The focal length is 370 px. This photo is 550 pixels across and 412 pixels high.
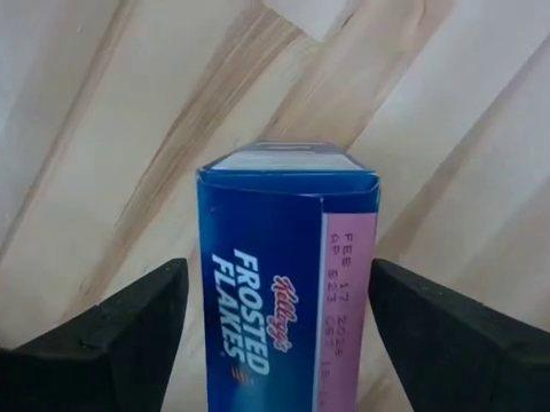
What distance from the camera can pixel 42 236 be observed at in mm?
224

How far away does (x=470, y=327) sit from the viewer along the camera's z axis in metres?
0.068

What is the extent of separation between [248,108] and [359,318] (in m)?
0.138

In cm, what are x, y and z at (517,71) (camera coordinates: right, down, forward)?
(12.0, -6.7, 19.5)

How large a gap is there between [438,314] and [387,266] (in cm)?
2.6

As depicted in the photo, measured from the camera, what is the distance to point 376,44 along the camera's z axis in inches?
7.60

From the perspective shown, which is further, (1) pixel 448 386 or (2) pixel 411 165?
(2) pixel 411 165

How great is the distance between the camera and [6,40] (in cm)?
19.6

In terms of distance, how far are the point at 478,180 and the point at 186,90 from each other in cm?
16.6

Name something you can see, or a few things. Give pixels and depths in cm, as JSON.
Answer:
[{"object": "blue box", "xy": [289, 275], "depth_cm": 9.1}]

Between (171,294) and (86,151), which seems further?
(86,151)

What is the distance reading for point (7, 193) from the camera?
218 mm

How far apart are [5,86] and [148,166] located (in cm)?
9.5

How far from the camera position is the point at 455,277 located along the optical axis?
0.223 metres

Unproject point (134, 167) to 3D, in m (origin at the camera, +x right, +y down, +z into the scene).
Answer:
(-0.083, -0.023, 0.212)

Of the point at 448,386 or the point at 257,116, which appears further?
the point at 257,116

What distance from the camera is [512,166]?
0.206 meters

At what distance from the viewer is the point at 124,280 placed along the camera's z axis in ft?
0.755
